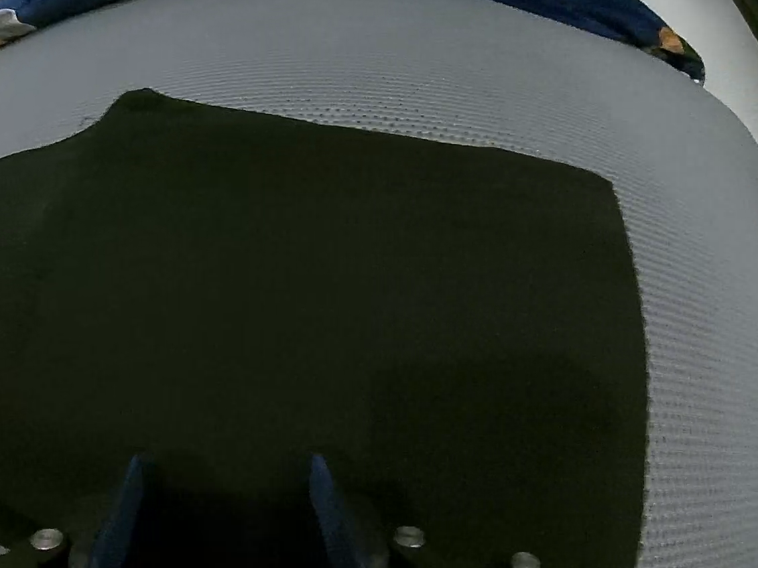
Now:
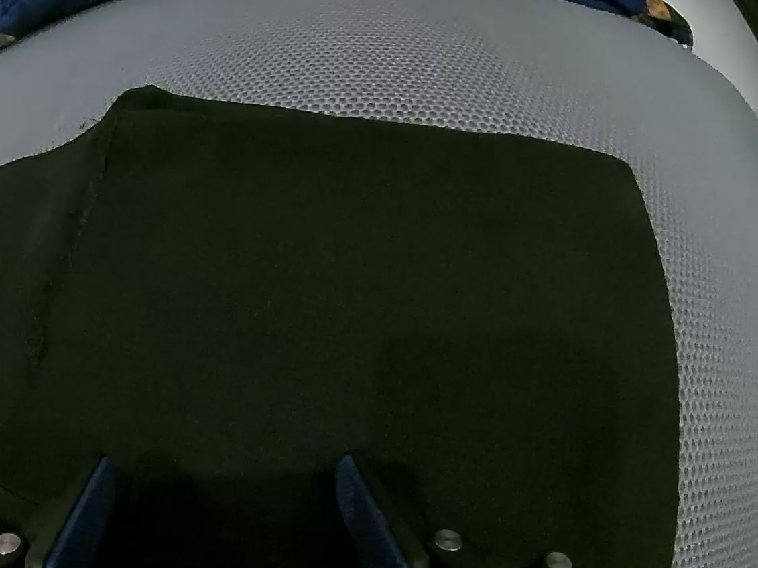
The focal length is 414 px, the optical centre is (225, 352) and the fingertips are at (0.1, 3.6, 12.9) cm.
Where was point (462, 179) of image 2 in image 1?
[441, 188]
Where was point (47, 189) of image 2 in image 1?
[45, 182]
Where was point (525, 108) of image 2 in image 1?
[515, 125]
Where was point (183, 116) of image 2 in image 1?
[181, 117]
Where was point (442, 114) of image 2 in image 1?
[433, 128]
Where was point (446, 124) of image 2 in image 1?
[436, 137]
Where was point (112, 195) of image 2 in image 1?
[106, 191]
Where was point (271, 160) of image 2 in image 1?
[259, 162]
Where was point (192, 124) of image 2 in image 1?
[188, 125]
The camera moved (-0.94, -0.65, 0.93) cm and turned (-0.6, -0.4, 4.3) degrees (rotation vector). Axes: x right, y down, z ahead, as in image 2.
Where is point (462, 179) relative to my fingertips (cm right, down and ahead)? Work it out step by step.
In image 1: (441, 188)
Lens distortion: too large to triangulate
Depth by eye ≈ 14.2 cm
Right of the camera ≈ 9.9 cm
Down from the camera ≈ -7.3 cm
Offset = (right, down, depth) - fingertips = (9.9, -7.3, 14.2) - (0.1, 3.6, 12.9) = (9.8, -10.9, 1.3) cm
Between the fingers? no
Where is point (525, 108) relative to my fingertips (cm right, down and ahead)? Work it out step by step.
In image 1: (515, 125)
Lens distortion: too large to triangulate
Depth by eye ≈ 15.4 cm
Right of the camera ≈ 16.7 cm
Down from the camera ≈ -13.6 cm
Offset = (right, down, depth) - fingertips = (16.7, -13.6, 15.4) - (0.1, 3.6, 12.9) = (16.6, -17.2, 2.5) cm
Between the fingers? no
